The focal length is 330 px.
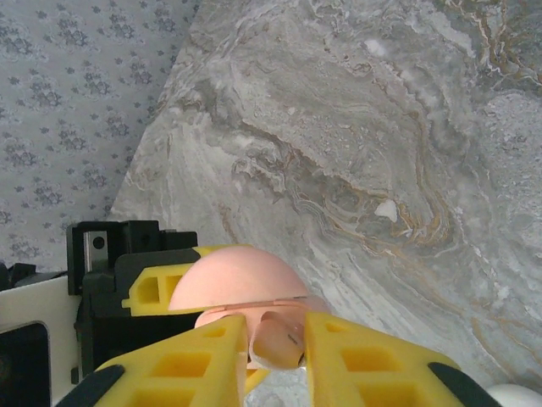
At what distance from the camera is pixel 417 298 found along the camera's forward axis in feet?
0.85

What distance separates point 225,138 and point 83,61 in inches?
13.39

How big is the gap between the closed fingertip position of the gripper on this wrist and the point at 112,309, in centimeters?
8.3

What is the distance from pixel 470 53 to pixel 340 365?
0.31m

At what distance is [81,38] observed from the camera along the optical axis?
57.8cm

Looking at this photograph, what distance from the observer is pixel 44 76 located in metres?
0.56

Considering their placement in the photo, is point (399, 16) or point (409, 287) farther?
point (399, 16)

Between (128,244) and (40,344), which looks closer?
(40,344)

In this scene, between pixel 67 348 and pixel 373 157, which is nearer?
pixel 67 348

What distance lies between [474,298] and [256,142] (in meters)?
0.30

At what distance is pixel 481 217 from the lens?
246 millimetres

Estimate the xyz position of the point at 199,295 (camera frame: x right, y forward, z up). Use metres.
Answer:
(-0.022, 0.100, -0.028)

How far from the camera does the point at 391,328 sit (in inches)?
10.48

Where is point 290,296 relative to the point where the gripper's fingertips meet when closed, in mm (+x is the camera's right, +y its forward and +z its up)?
(4, 1, 9)

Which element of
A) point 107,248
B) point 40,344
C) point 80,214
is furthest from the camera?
point 80,214

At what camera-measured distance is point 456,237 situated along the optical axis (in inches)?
9.97

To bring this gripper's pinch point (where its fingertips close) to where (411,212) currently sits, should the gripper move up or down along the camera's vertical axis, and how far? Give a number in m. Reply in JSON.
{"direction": "up", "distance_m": 0.028}

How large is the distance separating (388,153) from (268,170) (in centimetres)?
14.7

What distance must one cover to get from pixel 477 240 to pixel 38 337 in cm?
27.5

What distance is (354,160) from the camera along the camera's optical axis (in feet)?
1.08

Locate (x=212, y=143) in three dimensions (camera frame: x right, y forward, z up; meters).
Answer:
(-0.088, 0.491, 0.089)

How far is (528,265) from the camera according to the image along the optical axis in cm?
22.1

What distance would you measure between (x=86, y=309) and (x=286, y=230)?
0.24 meters

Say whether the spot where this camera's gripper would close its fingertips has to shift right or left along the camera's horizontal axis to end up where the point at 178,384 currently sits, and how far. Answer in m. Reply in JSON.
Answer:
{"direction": "left", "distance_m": 0.018}

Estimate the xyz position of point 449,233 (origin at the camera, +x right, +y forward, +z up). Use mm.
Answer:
(139, 257, -23)

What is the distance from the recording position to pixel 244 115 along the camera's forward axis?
18.12 inches

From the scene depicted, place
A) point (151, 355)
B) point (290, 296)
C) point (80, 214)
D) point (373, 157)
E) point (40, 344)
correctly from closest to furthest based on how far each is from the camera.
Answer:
point (151, 355), point (290, 296), point (40, 344), point (373, 157), point (80, 214)
